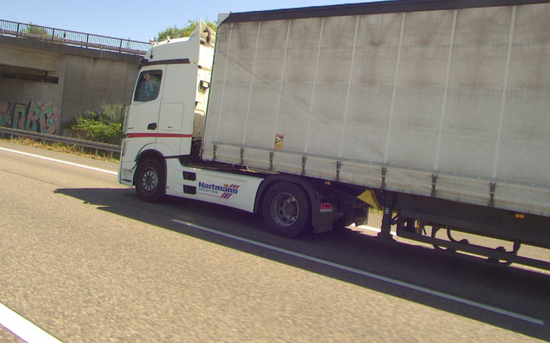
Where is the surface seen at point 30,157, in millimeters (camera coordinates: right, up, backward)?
(-10133, 573, -17634)

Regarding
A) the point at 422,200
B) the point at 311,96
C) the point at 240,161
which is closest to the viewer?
the point at 422,200

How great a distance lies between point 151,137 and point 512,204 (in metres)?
7.51

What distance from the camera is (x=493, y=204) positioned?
17.8 ft

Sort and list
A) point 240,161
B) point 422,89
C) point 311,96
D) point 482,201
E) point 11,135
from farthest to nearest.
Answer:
point 11,135 > point 240,161 > point 311,96 > point 422,89 > point 482,201

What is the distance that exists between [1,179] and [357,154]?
28.9 ft

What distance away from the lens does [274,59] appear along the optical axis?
7603 millimetres

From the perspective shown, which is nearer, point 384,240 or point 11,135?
point 384,240

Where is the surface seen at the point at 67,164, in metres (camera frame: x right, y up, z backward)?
(-8.05, 0.26, -16.35)

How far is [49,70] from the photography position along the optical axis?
30.6 meters

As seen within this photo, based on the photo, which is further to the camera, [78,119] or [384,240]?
[78,119]

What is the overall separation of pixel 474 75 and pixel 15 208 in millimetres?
7660

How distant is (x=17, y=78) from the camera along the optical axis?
3611cm

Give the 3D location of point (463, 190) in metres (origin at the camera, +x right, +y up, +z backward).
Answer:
(2.68, -0.26, -5.65)

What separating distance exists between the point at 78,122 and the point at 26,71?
888cm

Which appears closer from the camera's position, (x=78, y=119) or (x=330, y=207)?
(x=330, y=207)

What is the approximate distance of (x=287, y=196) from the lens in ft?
24.1

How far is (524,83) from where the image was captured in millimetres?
5266

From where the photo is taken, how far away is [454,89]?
578 cm

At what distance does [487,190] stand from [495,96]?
4.13ft

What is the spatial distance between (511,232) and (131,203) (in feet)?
24.4

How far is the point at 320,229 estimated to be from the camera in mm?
7148

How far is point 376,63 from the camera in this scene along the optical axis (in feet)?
21.1
